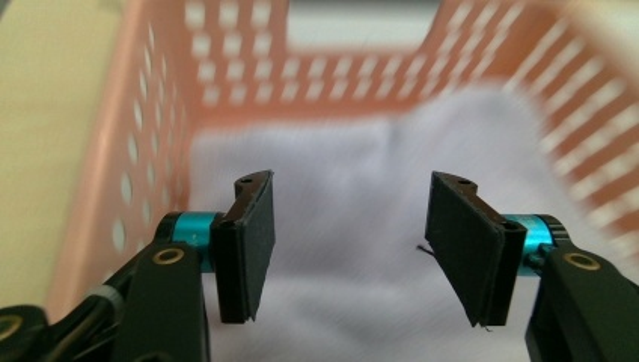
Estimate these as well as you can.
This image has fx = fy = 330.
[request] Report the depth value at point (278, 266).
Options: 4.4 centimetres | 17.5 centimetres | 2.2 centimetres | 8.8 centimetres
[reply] 17.5 centimetres
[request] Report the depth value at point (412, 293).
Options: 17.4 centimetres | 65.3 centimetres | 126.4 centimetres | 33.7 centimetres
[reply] 17.4 centimetres
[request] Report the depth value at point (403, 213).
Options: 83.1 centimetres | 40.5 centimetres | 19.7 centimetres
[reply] 19.7 centimetres
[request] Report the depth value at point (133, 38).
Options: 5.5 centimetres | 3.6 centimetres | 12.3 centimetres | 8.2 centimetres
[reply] 12.3 centimetres
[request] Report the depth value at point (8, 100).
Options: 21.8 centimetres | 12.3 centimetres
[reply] 21.8 centimetres
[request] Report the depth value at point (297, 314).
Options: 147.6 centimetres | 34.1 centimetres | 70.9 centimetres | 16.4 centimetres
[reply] 16.4 centimetres
